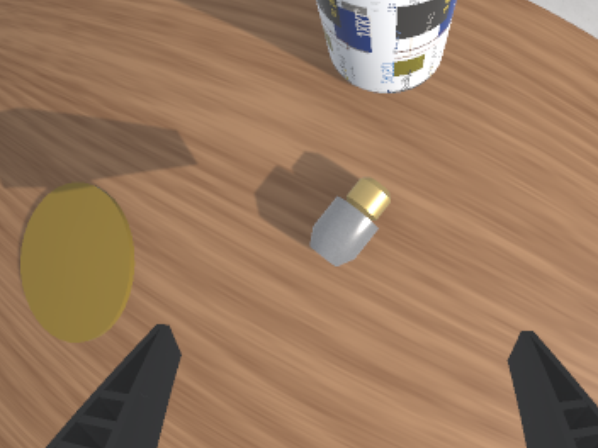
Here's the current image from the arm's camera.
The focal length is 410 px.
1. How far apart, point to point, are the point at (374,175) and the coaster at (77,262) (millimeters)? Digits only.
157
2. Which one is closer up, the plug at (350,223) or the coaster at (77,262)?
plug
3. Are the camera and the point at (430,223) separated by more than 80 mm? Reply YES or NO.
YES
4. What's the distance from my viewpoint to the point at (22,252) (millimeters)? Digits only.
205
